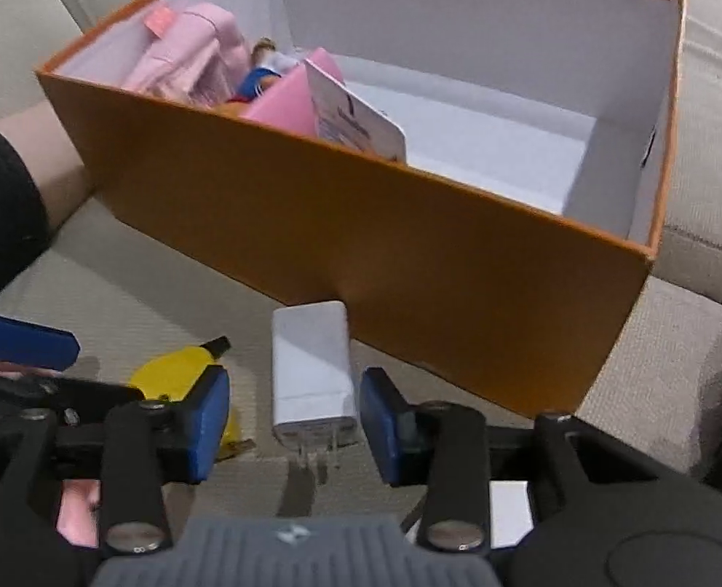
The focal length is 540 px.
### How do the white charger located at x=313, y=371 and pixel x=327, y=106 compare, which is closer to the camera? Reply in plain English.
The white charger located at x=313, y=371 is closest.

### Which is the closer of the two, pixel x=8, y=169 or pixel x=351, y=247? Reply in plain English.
That's pixel x=351, y=247.

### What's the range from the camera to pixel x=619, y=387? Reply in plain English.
Roughly 0.209 m.

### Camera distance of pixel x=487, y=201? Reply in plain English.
Looks like 0.134 m.

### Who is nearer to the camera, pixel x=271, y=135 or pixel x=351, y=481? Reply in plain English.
Pixel x=271, y=135 is nearer.

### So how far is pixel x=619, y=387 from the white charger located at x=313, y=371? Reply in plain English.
Just about 0.127 m.

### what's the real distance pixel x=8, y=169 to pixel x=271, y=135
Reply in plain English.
Somewhere around 0.225 m.

